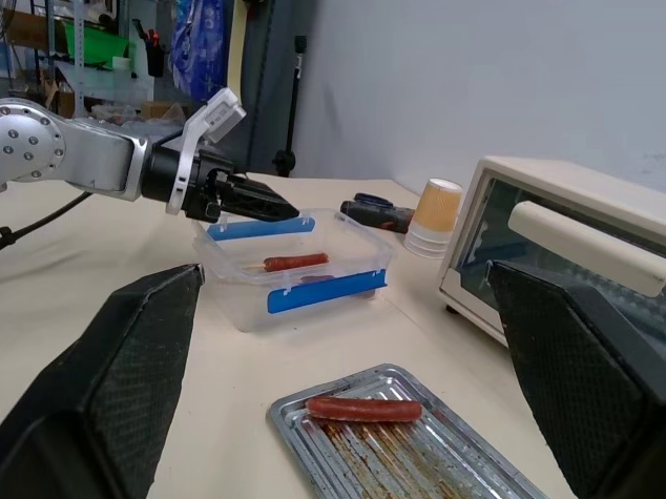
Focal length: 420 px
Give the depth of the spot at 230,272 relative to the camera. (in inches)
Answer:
14.5 in.
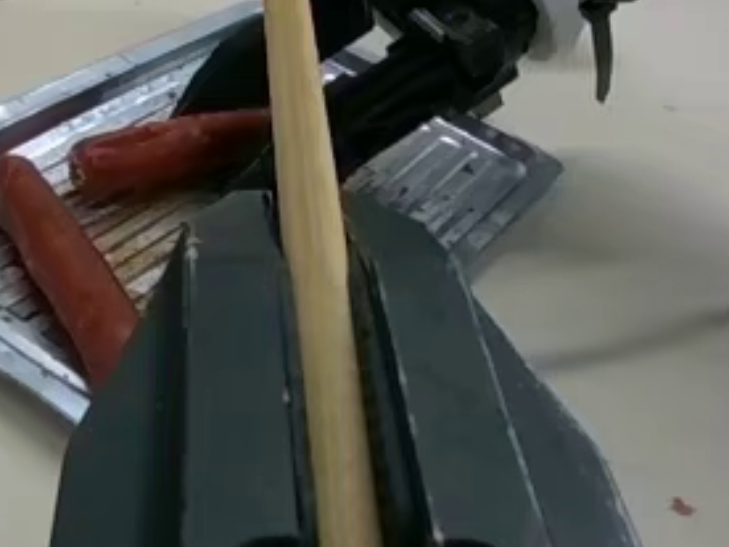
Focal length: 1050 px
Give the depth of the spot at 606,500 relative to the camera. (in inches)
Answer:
2.7 in.
